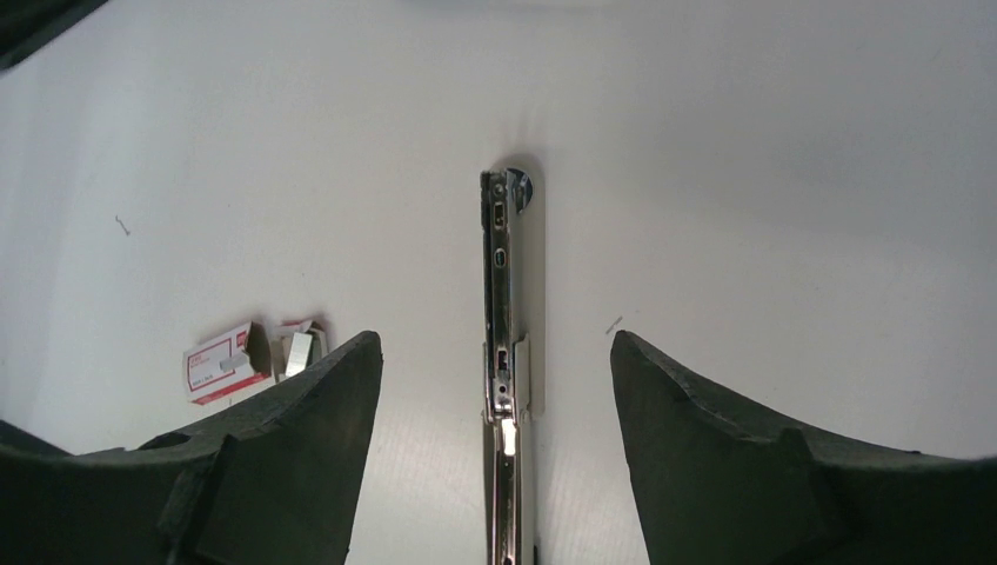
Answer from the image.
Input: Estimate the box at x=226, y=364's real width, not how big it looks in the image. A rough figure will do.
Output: Approx. 4 cm
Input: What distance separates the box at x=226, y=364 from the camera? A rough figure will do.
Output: Approx. 35 cm
